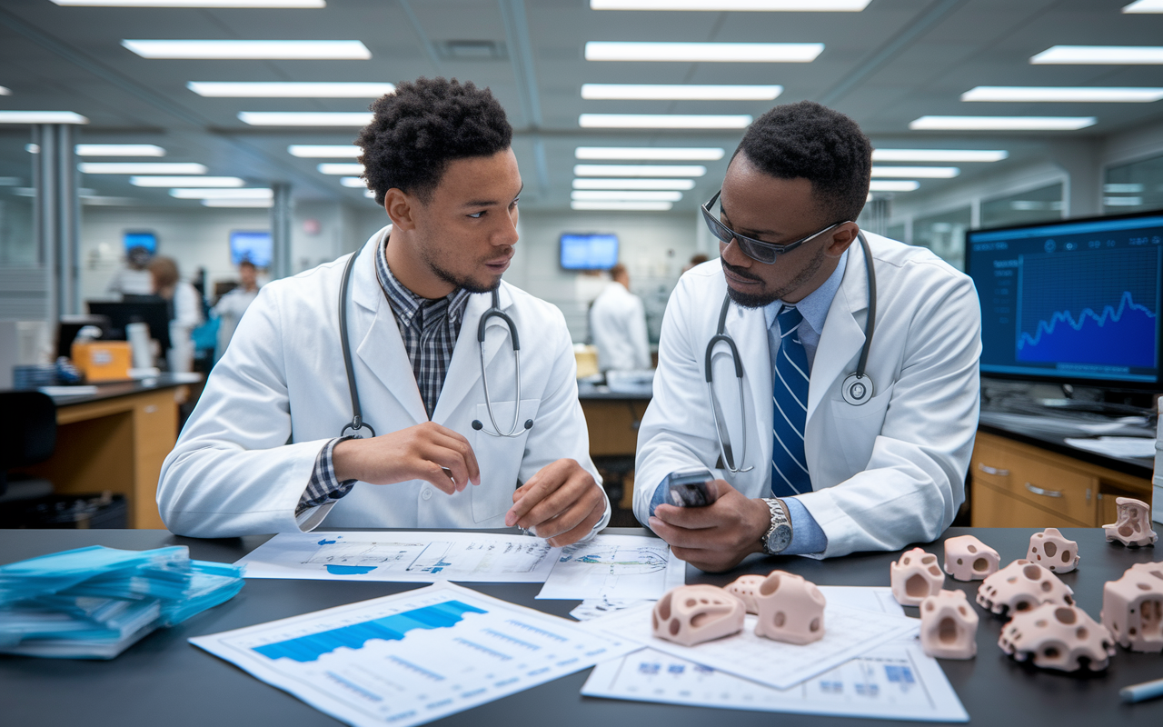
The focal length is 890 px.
Q1. Give me the range from the camera to the porous bone model near (1058, 639). Give it in mm.
A1. 660 mm

Q2. What distance separates the safety glasses near (751, 242) from the camera? Give it in mm.
A2. 1093 mm

Q3. Can the hand, opened 300 mm, get around the stethoscope near (847, 390)? (Y/N)
A3. Y

